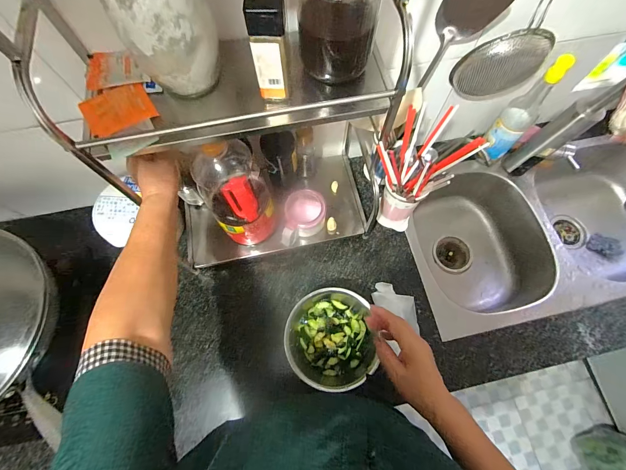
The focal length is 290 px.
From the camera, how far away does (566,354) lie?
0.597 meters

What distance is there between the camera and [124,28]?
0.947 ft

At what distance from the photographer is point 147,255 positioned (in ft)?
1.232

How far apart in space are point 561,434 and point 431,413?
5.081 feet

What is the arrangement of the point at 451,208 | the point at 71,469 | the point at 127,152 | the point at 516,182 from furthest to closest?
the point at 451,208
the point at 516,182
the point at 127,152
the point at 71,469

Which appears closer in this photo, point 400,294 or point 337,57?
point 337,57

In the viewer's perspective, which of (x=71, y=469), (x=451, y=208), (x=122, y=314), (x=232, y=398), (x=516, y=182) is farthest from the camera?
(x=451, y=208)

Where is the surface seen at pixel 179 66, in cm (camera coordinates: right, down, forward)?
(-14.8, -18.6, 32.3)

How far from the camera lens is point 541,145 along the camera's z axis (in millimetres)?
649

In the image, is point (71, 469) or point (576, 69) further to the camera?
point (576, 69)

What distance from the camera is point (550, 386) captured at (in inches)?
52.85

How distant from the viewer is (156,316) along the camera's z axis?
34.2cm

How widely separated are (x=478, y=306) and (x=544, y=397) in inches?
40.55

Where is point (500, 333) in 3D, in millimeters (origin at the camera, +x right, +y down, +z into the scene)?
(398, 208, 603)

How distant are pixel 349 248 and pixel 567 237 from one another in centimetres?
73.6

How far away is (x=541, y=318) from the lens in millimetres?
628

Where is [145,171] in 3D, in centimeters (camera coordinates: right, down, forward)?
(-25.2, -9.5, 44.0)

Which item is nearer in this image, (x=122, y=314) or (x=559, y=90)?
(x=122, y=314)

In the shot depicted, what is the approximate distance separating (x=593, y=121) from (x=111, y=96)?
82.1 cm

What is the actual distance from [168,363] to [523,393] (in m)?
1.642

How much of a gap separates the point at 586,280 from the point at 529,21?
562mm

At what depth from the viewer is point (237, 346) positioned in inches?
23.79

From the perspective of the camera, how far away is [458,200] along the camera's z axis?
0.891 m
